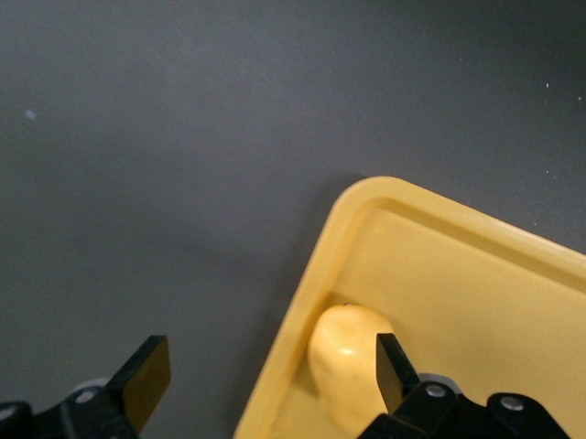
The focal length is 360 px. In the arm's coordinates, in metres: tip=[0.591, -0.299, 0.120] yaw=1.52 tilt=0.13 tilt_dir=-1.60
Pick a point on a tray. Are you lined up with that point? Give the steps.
Tray: at (481, 297)
Spot straight below the gripper: (299, 296)
Error right in the image ≈ 0.134 m
Error up in the image ≈ -0.006 m
Image right, in the arm's axes = (cos(yaw), sin(yaw)) = (cos(1.52), sin(1.52)) = (0.051, 0.999)
Image up, in the arm's axes = (-sin(yaw), cos(yaw)) = (-0.999, 0.051)
Move = error right × image right + error up × image up = 0.134 × (0.051, 0.999) + (-0.006) × (-0.999, 0.051) = (0.013, 0.134) m
New position = tip + move = (0.591, -0.299) + (0.013, 0.134) = (0.604, -0.165) m
Length of the move = √(0.013² + 0.134²) = 0.135 m
Lined up (within 0.02 m)? 0.135 ≥ 0.02, so no
